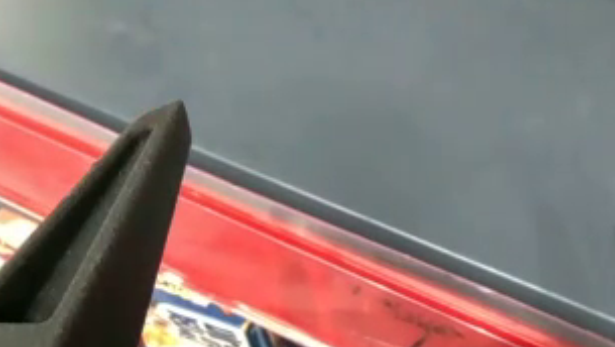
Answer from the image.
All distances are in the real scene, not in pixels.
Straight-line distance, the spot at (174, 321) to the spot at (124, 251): 40.4cm.
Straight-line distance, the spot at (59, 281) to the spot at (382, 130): 14.7cm.
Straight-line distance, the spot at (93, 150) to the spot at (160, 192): 13.2cm.
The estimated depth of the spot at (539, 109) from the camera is 22.2cm.
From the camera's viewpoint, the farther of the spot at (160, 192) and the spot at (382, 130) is the spot at (382, 130).
